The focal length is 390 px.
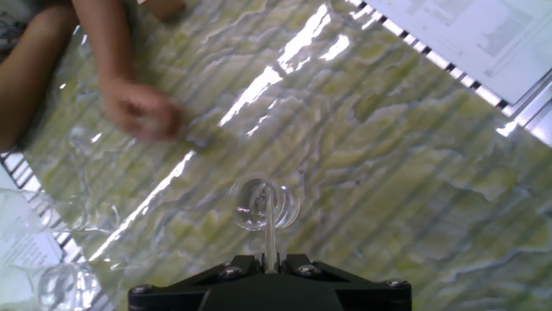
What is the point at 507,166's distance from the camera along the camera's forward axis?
475 millimetres

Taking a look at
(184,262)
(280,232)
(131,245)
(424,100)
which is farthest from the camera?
(131,245)

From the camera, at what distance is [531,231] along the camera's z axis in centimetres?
45.3

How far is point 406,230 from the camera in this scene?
1.644ft

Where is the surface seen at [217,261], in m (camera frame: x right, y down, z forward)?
(-0.086, 0.157, 0.585)

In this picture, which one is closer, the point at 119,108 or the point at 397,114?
the point at 397,114

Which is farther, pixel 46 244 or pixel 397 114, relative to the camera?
pixel 46 244

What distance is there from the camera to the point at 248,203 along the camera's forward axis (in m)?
0.58

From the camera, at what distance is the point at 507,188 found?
47.0cm

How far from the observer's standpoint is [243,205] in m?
0.58

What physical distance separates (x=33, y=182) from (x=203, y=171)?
364 mm

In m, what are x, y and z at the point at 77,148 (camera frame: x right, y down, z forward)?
(-0.361, -0.012, 0.723)

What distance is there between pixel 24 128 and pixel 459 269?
2.541 ft

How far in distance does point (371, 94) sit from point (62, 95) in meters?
0.58

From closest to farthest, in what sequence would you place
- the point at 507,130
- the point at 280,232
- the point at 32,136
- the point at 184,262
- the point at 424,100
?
the point at 507,130, the point at 424,100, the point at 280,232, the point at 184,262, the point at 32,136

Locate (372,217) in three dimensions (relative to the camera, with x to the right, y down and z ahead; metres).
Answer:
(0.127, 0.082, 0.518)

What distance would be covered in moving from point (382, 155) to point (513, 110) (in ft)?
0.54

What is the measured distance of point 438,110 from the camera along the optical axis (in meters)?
0.52

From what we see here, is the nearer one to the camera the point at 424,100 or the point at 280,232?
the point at 424,100

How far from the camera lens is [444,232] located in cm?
48.6

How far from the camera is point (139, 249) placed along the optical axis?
2.092 feet

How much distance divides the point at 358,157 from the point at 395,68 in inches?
5.28

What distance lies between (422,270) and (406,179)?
4.44 inches
